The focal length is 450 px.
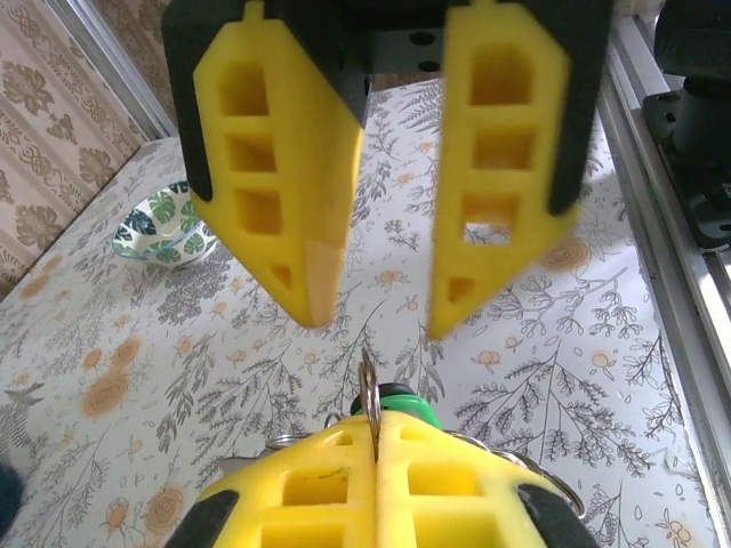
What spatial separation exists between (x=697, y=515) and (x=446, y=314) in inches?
8.36

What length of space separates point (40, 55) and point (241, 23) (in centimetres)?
76.7

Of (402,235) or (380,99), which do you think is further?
(380,99)

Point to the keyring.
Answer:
[368,394]

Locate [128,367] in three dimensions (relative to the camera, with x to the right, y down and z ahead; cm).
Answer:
(-21.9, 8.4, 40.1)

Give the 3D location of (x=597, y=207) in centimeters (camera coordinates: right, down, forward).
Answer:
(18.6, -5.5, 36.0)

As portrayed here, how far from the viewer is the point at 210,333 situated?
397 millimetres

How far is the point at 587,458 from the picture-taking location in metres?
0.24

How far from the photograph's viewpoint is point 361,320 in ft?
1.16

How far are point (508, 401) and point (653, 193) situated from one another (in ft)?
0.72

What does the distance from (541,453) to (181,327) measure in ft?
1.07

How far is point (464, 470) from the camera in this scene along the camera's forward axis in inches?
2.79

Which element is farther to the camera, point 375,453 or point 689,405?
point 689,405

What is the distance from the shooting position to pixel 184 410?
0.35m

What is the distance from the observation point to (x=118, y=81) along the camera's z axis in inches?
28.94

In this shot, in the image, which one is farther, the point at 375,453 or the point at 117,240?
the point at 117,240

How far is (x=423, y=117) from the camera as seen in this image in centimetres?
54.4

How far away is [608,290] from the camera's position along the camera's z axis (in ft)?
1.00
